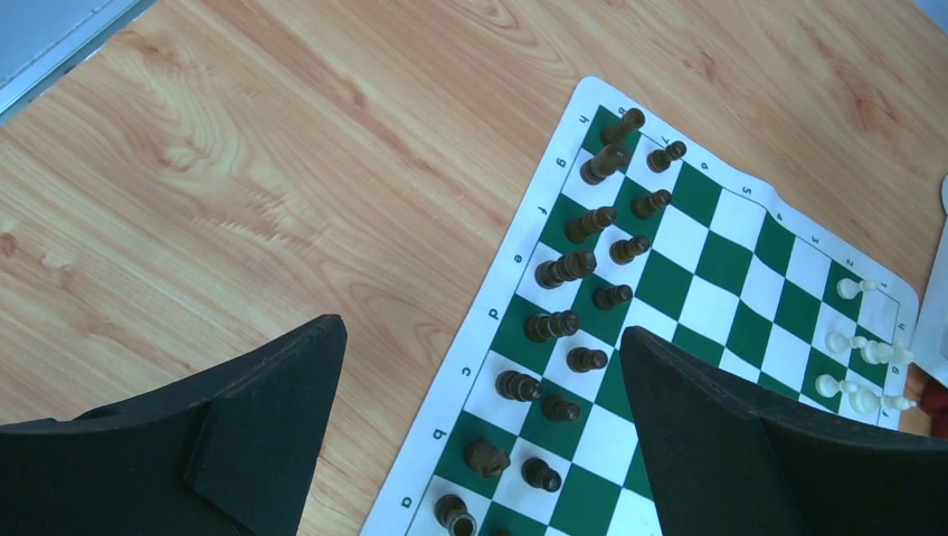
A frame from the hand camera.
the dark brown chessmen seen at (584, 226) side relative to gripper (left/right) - right
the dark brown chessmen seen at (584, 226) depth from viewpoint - 290 mm
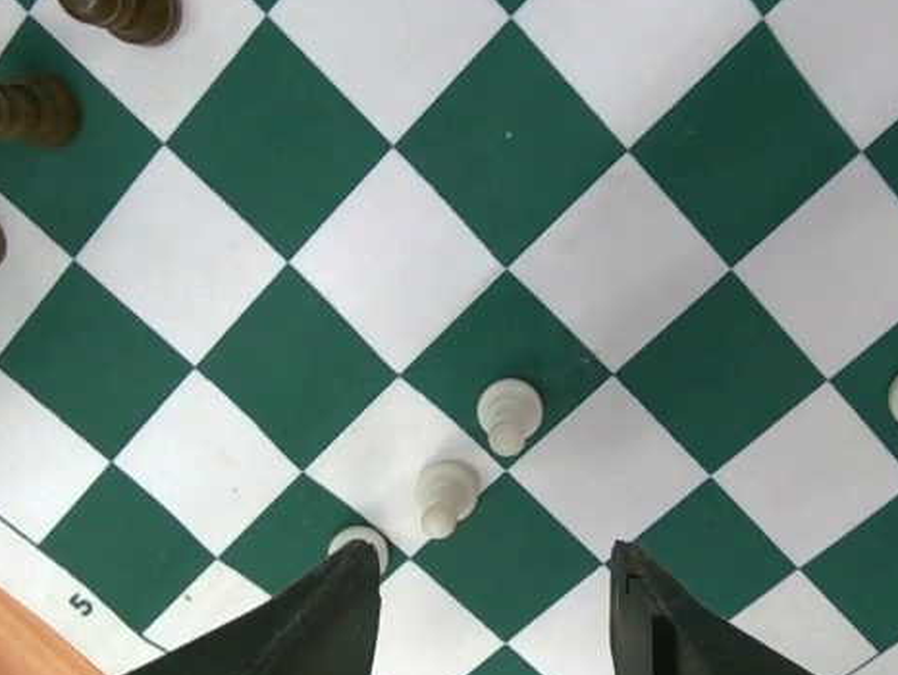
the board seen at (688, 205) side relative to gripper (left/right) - right
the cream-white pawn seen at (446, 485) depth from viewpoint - 210 mm
